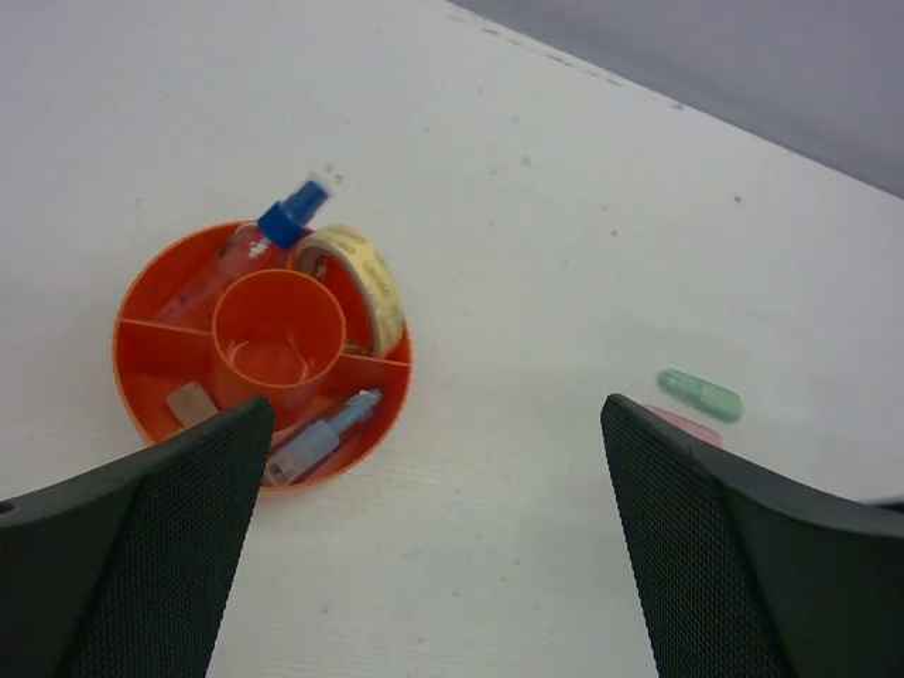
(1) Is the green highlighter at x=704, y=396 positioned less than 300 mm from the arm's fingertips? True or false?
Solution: False
